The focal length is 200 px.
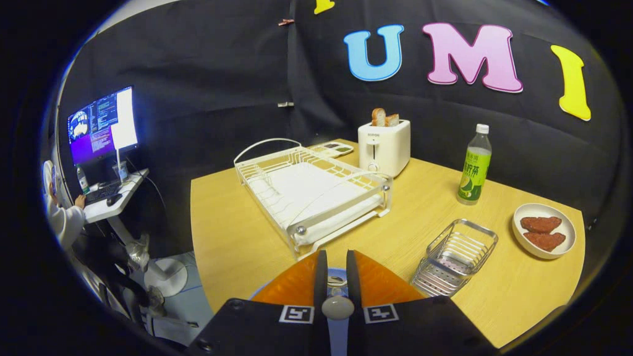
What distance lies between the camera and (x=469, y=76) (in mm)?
434

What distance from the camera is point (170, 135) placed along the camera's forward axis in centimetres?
81.3

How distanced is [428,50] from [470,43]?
0.17m

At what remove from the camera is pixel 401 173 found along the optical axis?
0.59 metres

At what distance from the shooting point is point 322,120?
110.2cm

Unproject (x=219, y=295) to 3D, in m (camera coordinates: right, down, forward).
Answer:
(-0.166, 0.219, 0.247)

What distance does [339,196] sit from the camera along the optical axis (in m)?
0.48

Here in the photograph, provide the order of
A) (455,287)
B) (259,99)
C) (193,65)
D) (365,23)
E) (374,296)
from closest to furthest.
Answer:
(374,296) < (455,287) < (365,23) < (193,65) < (259,99)

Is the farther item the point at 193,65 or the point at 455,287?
the point at 193,65

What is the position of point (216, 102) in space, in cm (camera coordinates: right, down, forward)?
(-53.7, -43.7, 89.7)

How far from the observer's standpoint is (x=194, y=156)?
0.93 metres

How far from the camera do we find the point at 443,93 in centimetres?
53.9

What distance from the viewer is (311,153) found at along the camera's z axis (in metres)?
0.60

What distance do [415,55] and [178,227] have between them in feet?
5.08

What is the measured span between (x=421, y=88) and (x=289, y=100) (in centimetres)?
79.7

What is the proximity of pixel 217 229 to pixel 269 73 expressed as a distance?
39.86 inches

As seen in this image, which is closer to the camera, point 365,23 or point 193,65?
point 365,23

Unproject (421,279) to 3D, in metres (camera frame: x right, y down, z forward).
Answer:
(0.143, 0.168, 0.224)

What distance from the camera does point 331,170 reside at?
62.9 cm

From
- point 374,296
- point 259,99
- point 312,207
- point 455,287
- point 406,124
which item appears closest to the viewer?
point 374,296

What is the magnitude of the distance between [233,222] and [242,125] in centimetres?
76.2

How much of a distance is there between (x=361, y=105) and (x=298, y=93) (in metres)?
0.45
